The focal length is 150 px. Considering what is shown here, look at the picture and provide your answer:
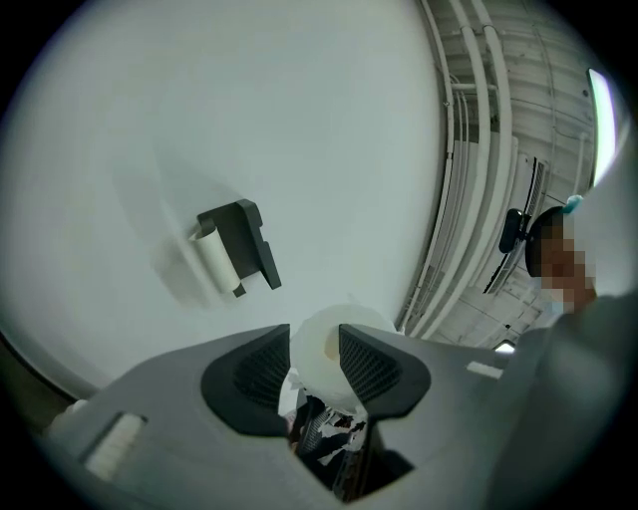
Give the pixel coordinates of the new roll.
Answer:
[324, 335]

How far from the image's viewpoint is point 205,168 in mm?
220

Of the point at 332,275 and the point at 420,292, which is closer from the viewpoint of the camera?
the point at 332,275

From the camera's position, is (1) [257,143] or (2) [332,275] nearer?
(1) [257,143]

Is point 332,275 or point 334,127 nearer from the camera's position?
point 334,127

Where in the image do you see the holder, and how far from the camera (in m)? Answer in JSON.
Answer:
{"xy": [245, 239], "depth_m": 0.317}

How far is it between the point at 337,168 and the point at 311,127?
0.440ft

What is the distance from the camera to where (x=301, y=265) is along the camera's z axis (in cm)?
46.2

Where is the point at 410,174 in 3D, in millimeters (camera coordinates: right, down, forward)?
(494, -432, 691)

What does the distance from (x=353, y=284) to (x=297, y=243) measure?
41.5cm

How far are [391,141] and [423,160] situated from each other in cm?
45.5

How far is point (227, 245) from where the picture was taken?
0.978ft

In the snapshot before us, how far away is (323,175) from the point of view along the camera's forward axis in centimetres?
38.4

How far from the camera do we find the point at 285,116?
26.1cm

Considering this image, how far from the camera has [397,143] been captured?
53.0 cm

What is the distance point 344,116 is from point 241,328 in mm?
707

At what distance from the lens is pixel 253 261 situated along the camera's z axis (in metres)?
0.354

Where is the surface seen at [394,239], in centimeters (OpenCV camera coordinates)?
(44.1, -8.6, 83.0)

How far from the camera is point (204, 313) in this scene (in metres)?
0.319
